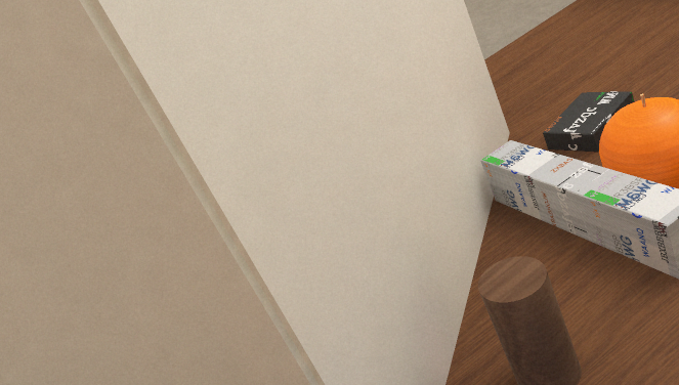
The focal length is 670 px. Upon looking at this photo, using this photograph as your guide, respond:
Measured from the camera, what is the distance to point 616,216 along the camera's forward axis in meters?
0.47

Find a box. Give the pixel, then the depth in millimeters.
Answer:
[585,121], 633 millimeters

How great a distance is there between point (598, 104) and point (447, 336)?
0.31m

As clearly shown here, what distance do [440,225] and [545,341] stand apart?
13.2 cm

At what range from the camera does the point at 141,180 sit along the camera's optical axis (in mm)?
281

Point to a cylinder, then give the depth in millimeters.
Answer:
(531, 327), 385 millimeters

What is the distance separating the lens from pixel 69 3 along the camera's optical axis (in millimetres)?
240

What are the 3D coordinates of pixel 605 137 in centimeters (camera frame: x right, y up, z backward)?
(20.6, 4.2, -51.8)

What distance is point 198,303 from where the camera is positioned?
31.6cm

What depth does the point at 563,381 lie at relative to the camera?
15.96 inches

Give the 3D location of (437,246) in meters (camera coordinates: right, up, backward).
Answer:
(0.071, -0.039, -0.486)

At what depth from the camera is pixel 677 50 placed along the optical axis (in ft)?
2.36

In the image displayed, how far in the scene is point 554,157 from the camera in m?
0.55

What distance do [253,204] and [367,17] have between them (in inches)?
7.76

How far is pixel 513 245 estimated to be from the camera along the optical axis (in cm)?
55.3
